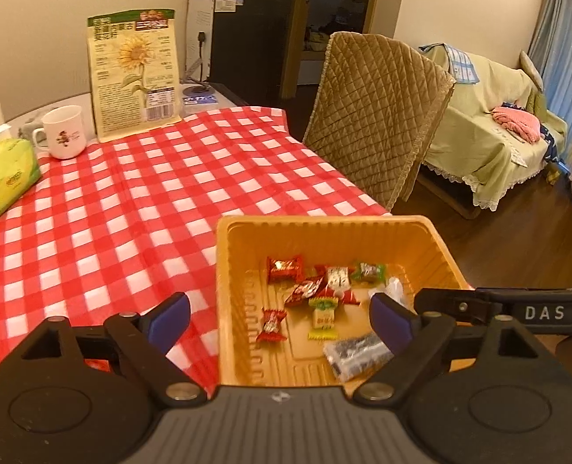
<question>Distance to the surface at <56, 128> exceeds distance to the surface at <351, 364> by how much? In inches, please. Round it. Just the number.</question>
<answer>6</answer>
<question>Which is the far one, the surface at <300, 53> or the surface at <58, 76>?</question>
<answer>surface at <300, 53></answer>
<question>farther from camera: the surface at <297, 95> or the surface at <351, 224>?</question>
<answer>surface at <297, 95></answer>
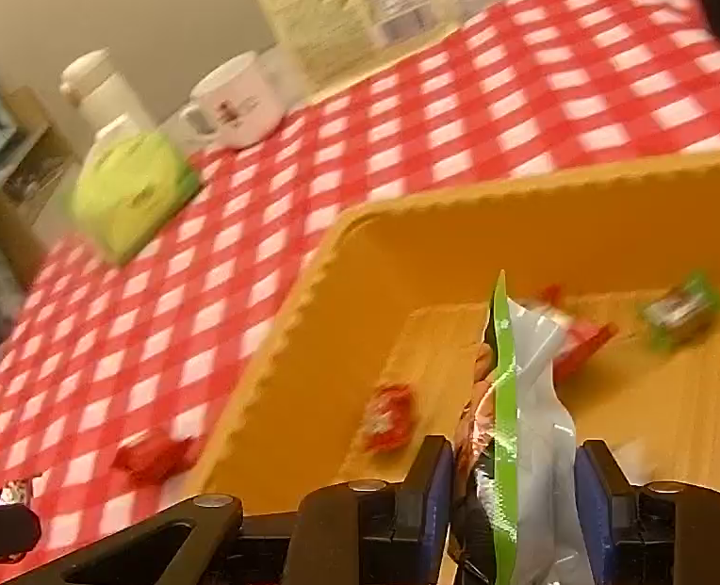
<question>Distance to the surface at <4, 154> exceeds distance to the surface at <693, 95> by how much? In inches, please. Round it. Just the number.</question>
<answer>40</answer>
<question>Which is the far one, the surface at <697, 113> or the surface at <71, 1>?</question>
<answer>surface at <71, 1></answer>
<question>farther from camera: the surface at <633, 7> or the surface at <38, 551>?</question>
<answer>surface at <633, 7></answer>
